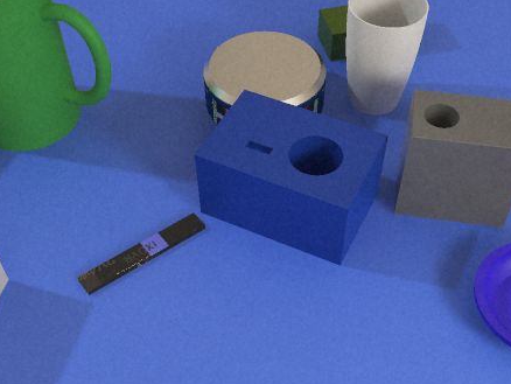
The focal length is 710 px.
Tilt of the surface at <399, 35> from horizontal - 89 degrees
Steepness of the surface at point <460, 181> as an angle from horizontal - 90 degrees
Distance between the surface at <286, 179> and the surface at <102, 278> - 4.9 in
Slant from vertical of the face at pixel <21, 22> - 0 degrees
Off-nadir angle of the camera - 42 degrees
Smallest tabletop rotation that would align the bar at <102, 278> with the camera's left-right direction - 37 degrees
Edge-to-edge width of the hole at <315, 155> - 1.3 in
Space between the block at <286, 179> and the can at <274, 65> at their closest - 0.2 in
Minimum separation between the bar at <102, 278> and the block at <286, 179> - 0.2 in
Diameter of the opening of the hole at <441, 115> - 0.8 in
